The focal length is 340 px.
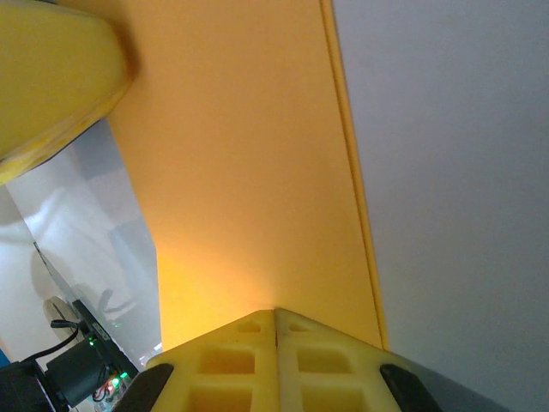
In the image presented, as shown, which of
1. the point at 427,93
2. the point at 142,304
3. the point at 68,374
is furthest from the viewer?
the point at 68,374

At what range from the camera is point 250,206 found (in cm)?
8.0

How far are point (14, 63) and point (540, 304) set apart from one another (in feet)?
0.330

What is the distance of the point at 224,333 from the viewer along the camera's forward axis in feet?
0.250

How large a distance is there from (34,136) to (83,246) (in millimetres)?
234

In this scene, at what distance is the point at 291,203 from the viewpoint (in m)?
0.070

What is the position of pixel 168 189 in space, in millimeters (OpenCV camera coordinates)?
(-34, -5, 109)

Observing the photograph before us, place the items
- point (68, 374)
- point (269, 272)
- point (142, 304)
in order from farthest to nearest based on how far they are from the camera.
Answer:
point (68, 374) → point (142, 304) → point (269, 272)

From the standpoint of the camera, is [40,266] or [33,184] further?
[40,266]

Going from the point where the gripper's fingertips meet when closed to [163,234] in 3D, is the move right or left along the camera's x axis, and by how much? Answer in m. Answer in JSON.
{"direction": "left", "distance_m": 0.044}

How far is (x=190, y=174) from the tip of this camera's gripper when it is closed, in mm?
49

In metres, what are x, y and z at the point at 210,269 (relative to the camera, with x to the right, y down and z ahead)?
(-0.021, 0.022, 0.114)

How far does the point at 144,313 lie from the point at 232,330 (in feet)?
0.546

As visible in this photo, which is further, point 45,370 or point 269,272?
point 45,370

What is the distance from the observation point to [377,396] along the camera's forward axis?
55 millimetres

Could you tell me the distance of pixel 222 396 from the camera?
0.197 feet

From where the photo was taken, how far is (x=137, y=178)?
0.125 meters

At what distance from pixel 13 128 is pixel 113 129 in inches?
2.05

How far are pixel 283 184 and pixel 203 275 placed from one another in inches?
2.55

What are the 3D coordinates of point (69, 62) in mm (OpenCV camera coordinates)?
(-45, -32, 74)

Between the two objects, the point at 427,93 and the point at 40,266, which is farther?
the point at 40,266

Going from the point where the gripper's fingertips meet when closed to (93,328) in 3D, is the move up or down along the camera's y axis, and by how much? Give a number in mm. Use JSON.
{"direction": "down", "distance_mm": 125}

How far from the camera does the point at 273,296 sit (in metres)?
0.092

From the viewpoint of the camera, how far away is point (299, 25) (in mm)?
51

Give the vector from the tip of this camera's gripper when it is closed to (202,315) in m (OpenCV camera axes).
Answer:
(-0.030, 0.011, 0.044)

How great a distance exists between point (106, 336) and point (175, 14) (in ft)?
1.451

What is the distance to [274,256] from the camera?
0.272ft
